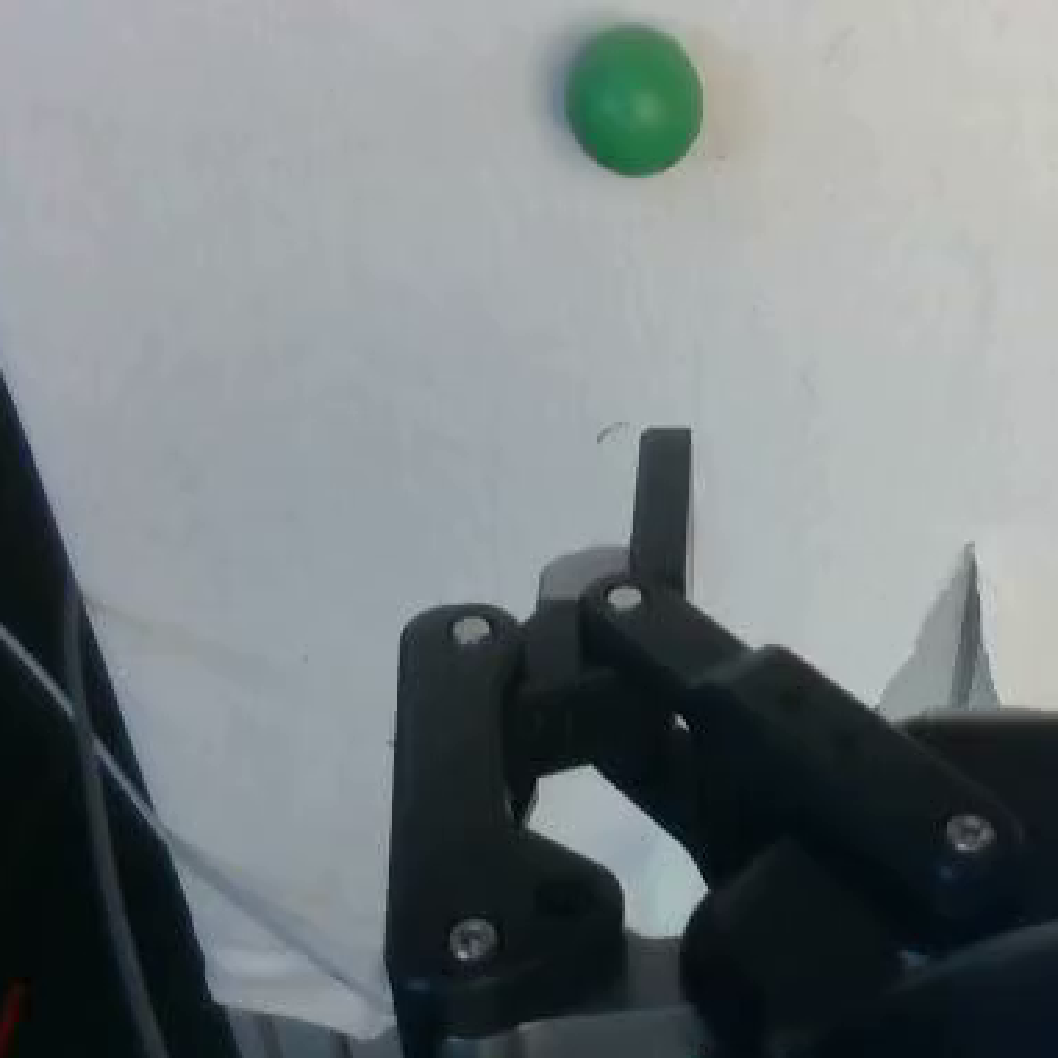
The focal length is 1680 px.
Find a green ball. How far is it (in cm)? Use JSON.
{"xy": [637, 84], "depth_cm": 50.6}
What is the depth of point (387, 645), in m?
0.729
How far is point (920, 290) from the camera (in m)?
0.595
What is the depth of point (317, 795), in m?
0.803
